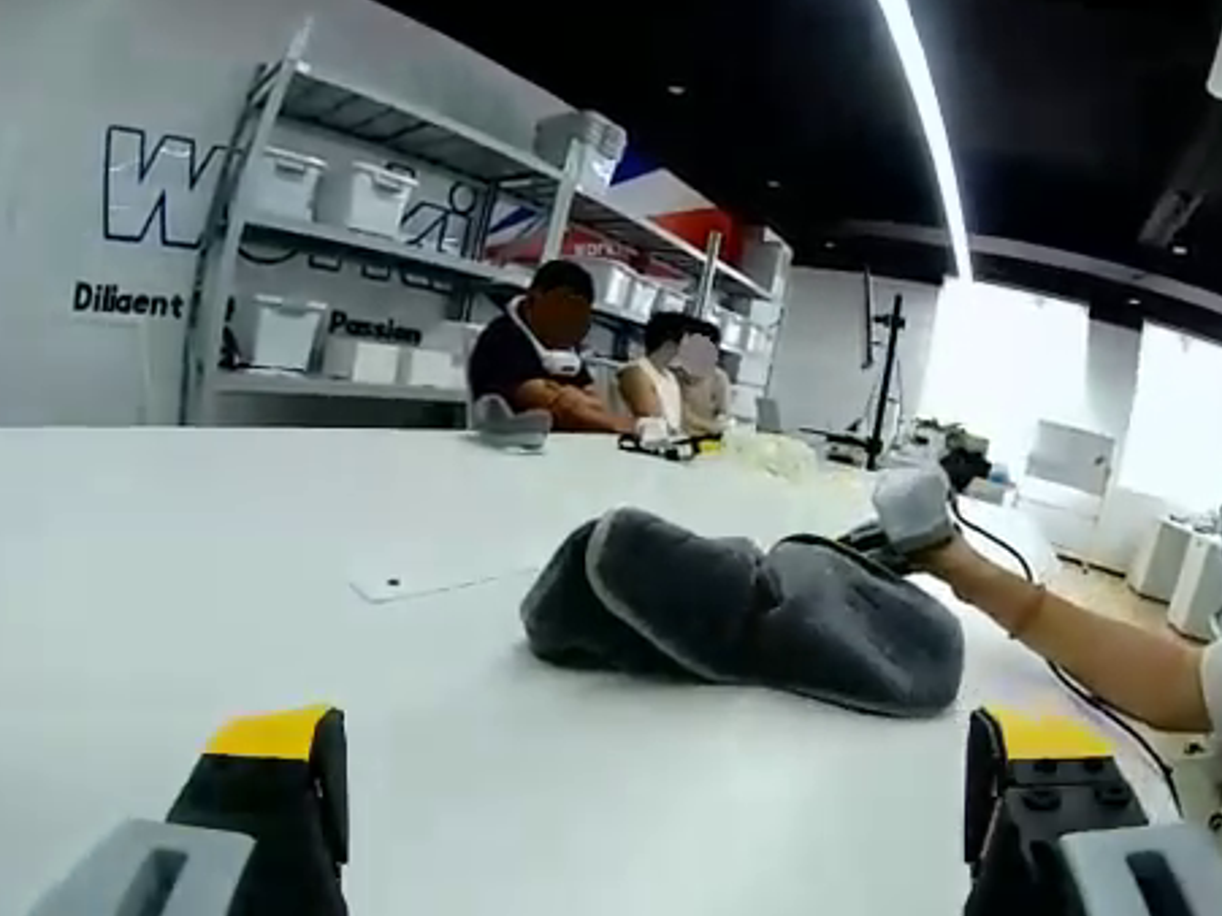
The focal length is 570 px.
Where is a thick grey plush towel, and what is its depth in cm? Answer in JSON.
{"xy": [643, 597], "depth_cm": 34.0}
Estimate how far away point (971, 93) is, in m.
2.494
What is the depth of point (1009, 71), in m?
2.135
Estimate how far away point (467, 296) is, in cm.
293.9
